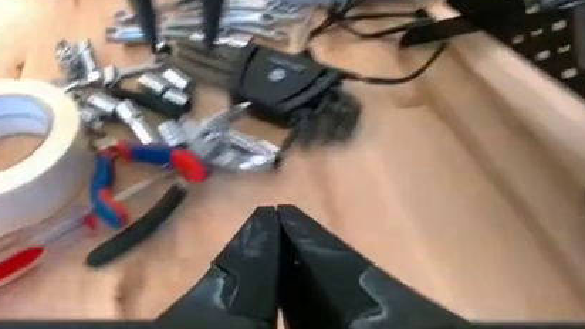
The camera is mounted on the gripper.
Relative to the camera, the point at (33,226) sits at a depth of 264 mm.
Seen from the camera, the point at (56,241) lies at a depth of 262 mm.
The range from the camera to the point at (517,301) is 269 mm.
